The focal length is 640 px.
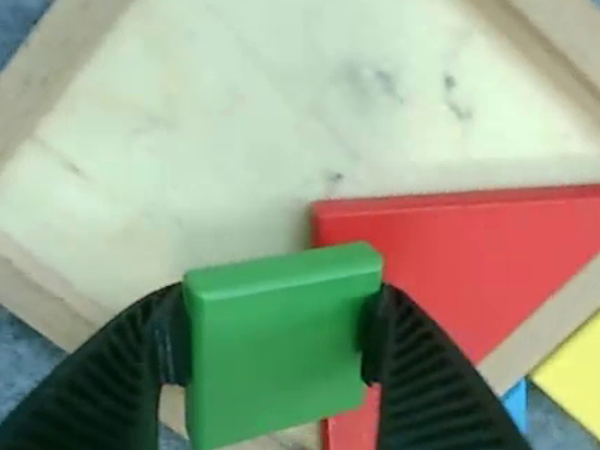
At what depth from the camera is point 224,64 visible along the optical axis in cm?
12.0

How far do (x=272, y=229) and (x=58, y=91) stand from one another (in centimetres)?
4.9

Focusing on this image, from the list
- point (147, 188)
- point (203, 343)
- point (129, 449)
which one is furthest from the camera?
point (147, 188)

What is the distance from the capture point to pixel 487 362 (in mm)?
136

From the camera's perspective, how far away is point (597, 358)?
137 mm

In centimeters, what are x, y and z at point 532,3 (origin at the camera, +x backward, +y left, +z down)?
(-11.2, -4.1, -3.9)

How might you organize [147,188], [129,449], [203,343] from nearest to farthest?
[129,449] → [203,343] → [147,188]

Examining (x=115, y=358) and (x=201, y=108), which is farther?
(x=201, y=108)

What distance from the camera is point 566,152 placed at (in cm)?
12.8

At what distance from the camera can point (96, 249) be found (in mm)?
131

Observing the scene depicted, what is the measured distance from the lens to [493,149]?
0.418 ft

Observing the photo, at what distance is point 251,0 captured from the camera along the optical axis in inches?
4.58

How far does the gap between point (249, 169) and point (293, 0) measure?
0.110 feet

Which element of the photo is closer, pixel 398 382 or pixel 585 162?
pixel 398 382

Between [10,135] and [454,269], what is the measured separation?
88mm

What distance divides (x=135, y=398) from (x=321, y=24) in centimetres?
7.3

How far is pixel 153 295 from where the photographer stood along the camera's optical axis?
11.2 cm

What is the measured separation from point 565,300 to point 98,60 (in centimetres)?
10.3

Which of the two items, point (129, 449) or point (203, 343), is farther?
point (203, 343)

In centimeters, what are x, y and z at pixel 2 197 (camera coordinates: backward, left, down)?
(-12.6, 6.0, -0.6)

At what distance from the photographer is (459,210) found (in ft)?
0.405

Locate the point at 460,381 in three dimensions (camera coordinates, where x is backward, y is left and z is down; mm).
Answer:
(-96, -23, 23)

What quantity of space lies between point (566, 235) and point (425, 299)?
1.17 inches
